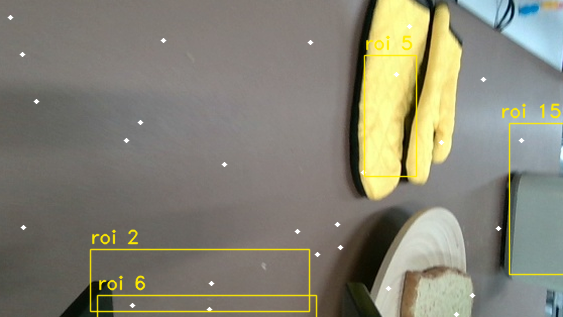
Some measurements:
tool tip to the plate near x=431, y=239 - 0.429 m
